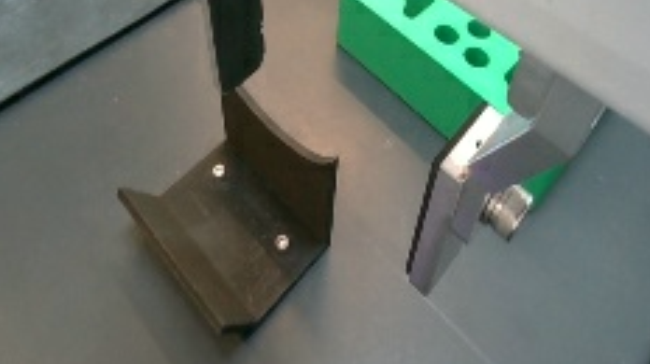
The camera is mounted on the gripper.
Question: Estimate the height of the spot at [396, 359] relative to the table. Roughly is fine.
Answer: approximately 0.00 m

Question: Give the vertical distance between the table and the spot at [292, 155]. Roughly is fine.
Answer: approximately 0.05 m

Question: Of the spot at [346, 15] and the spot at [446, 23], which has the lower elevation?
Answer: the spot at [346, 15]

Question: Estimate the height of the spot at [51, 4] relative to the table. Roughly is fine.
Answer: approximately 0.03 m

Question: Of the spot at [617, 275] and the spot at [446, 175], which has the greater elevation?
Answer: the spot at [446, 175]

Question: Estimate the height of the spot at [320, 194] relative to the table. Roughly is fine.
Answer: approximately 0.05 m

